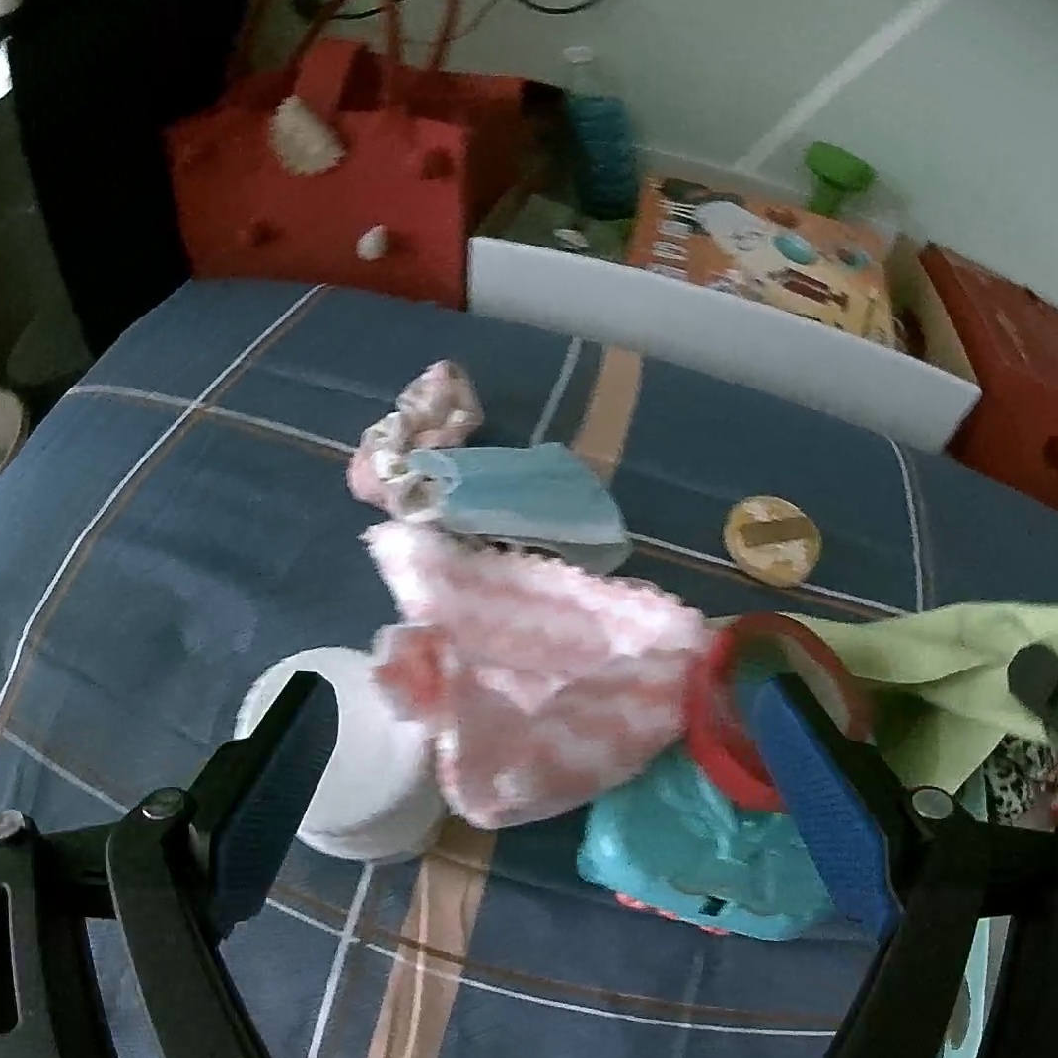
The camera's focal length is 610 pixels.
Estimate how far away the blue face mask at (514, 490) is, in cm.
27.9
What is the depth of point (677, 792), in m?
0.150
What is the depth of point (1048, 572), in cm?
31.6
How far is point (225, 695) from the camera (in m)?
0.226
